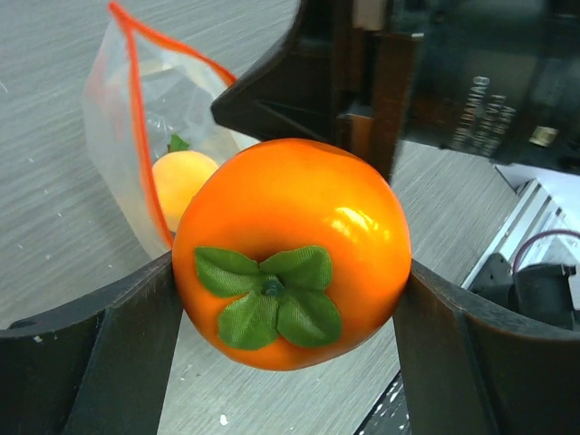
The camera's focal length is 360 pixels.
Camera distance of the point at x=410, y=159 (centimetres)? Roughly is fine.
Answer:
56 cm
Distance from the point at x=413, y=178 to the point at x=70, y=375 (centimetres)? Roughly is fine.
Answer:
54 cm
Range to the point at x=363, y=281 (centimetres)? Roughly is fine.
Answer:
11 cm
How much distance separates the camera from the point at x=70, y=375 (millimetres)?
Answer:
69 mm
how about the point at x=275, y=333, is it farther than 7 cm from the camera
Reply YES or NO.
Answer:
YES
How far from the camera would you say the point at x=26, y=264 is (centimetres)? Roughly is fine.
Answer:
32 cm
